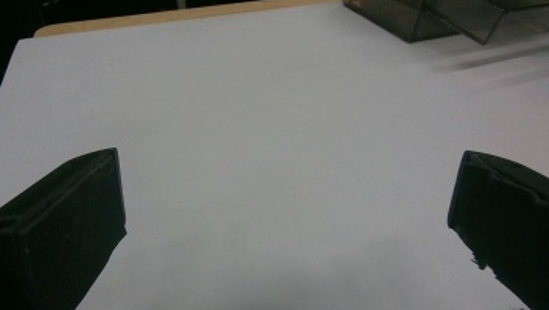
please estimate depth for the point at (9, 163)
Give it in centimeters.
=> The camera is 21.1 cm from the point at (9, 163).
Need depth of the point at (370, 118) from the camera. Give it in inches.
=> Roughly 10.2 in.
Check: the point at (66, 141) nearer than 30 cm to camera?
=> Yes
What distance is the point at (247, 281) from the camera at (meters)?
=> 0.160 m from the camera.
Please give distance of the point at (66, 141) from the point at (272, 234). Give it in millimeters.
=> Just about 163 mm.
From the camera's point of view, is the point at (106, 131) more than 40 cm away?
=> No
